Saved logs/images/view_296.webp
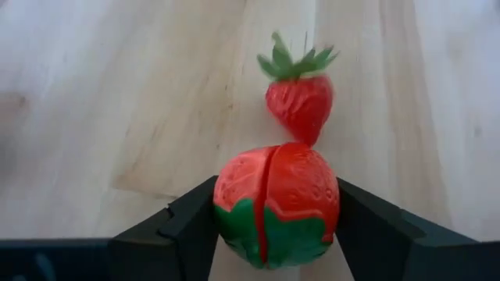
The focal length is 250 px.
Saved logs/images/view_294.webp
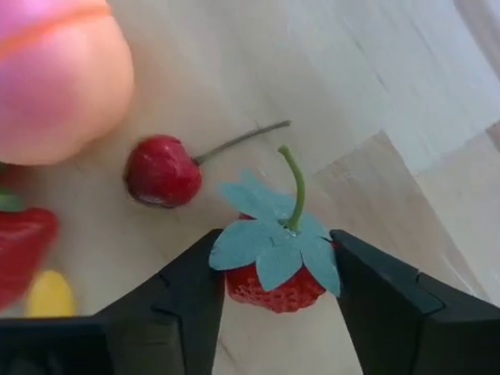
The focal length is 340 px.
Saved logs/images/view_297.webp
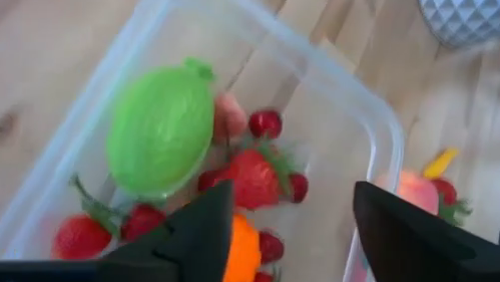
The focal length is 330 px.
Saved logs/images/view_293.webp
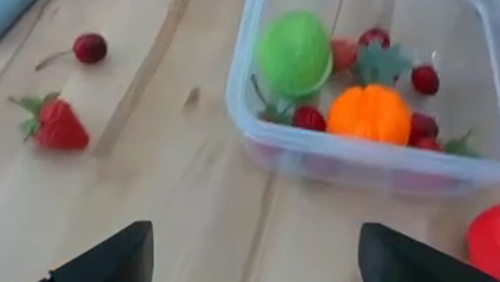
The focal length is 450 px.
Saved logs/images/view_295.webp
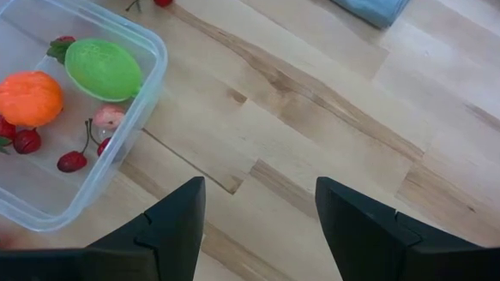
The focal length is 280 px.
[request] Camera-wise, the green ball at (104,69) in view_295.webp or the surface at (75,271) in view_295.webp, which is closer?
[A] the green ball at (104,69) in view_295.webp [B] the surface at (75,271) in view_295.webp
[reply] B
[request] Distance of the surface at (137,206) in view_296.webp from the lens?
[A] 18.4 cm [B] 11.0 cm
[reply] B
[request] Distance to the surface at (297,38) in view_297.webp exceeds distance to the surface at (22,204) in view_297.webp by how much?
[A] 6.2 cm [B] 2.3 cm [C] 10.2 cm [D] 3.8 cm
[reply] C
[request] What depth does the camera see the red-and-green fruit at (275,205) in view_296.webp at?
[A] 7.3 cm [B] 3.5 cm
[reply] A
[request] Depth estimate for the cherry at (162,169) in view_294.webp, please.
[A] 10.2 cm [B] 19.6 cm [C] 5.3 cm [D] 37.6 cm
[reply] A
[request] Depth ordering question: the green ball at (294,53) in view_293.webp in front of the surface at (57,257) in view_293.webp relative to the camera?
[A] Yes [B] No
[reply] B
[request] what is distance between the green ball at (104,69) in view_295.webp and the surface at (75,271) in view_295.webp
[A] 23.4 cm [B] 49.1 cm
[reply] A
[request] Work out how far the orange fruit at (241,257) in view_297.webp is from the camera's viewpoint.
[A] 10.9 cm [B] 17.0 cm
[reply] B
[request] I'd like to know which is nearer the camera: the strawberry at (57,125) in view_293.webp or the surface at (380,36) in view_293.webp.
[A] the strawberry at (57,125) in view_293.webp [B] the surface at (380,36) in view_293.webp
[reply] A
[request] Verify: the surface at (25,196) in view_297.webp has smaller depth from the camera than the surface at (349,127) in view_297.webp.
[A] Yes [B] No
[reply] A
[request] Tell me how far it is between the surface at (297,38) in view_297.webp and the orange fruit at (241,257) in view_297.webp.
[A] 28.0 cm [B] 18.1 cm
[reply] B
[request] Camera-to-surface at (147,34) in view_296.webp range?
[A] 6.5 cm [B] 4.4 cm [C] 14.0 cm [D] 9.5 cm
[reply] C
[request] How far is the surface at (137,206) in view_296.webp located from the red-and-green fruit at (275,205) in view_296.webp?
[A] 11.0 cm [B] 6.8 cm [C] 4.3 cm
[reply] B
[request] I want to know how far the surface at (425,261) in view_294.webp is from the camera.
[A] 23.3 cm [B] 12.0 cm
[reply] B
